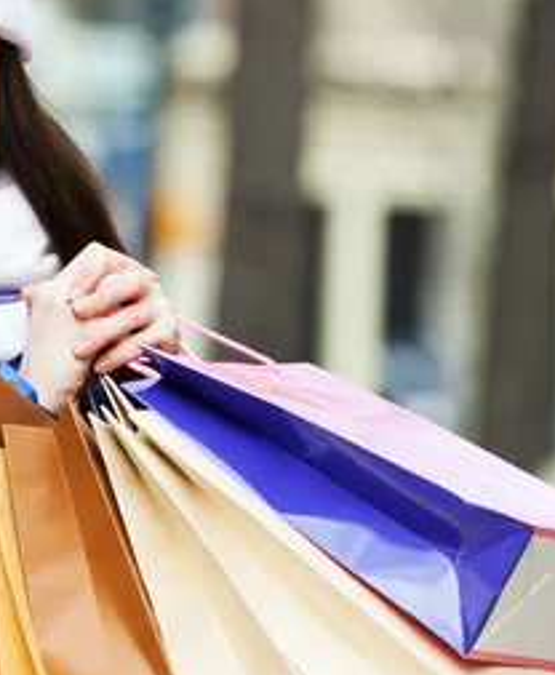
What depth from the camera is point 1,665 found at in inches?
119

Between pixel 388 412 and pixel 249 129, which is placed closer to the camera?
pixel 388 412

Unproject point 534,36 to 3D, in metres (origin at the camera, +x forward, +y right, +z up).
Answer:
(16.59, 1.08, 1.27)

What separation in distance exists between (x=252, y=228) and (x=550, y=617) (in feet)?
27.8

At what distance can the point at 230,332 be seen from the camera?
38.2ft

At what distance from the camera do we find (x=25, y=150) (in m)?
3.60

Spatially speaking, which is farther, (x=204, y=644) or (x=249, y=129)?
(x=249, y=129)

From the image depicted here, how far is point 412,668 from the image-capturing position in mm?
2989

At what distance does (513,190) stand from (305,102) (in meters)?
5.15

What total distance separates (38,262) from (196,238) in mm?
37837

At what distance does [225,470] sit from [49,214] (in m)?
0.55

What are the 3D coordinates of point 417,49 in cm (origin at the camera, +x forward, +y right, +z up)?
(4923, 175, 360)

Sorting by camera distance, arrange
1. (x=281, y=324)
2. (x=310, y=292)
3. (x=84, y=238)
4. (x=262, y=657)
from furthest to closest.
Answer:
(x=310, y=292) → (x=281, y=324) → (x=84, y=238) → (x=262, y=657)

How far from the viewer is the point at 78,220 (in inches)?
143

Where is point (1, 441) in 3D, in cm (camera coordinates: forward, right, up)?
(317, -22, -8)

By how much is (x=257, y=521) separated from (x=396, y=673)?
0.17m

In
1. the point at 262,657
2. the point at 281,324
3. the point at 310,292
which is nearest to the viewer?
the point at 262,657

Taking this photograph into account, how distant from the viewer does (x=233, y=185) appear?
11702mm

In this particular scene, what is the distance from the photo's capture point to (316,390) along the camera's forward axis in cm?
328

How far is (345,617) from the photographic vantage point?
302cm

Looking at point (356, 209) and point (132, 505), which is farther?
point (356, 209)

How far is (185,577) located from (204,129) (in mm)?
46174

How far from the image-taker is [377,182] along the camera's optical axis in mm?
50120
